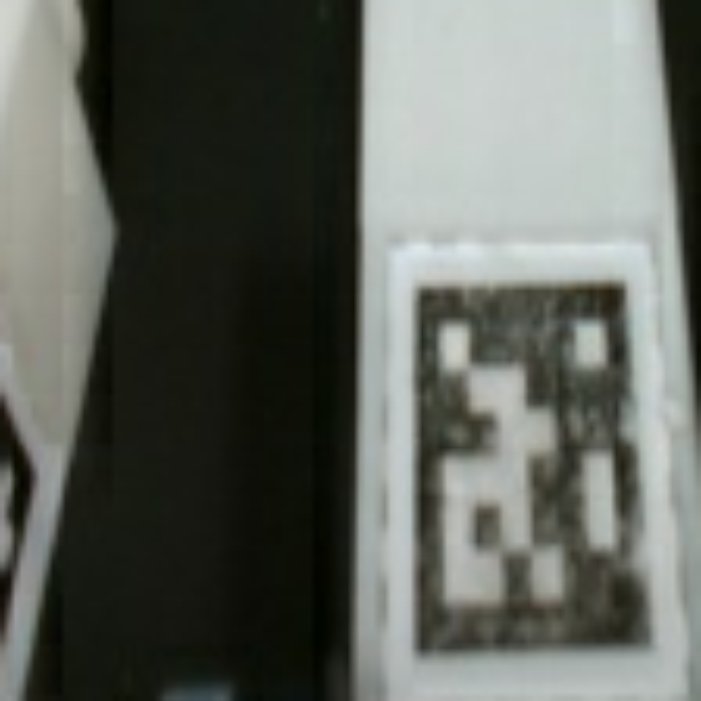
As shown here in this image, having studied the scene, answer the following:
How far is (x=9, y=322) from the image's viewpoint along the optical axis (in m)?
0.102

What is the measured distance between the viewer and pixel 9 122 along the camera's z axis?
0.099m

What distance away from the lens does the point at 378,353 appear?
0.080m

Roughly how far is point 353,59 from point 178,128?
0.078 feet

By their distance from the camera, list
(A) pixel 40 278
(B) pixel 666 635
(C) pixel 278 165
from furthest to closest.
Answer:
1. (C) pixel 278 165
2. (A) pixel 40 278
3. (B) pixel 666 635

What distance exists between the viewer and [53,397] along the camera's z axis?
11.3cm

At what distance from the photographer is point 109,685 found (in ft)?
0.370

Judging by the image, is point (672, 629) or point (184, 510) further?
point (184, 510)

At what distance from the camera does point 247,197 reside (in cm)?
12.9

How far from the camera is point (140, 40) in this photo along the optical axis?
5.42 inches

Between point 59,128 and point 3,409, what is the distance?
1.8 cm

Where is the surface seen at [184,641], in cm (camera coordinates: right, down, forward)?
(-1.8, 1.8, 11.4)

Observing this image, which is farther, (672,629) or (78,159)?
(78,159)

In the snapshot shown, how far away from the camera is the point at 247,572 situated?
0.378 ft

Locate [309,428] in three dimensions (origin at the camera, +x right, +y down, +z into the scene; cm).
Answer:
(-0.5, 0.5, 12.0)

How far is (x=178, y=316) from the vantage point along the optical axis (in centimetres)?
12.5

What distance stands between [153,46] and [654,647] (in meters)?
0.090

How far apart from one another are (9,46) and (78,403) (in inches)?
1.09

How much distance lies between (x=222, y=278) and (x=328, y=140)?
17mm

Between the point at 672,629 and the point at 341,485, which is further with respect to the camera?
the point at 341,485

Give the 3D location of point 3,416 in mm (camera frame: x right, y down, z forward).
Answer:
(-34, 3, 103)

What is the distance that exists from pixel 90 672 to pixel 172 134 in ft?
0.134

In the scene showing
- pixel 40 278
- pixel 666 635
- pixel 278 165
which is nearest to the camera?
pixel 666 635
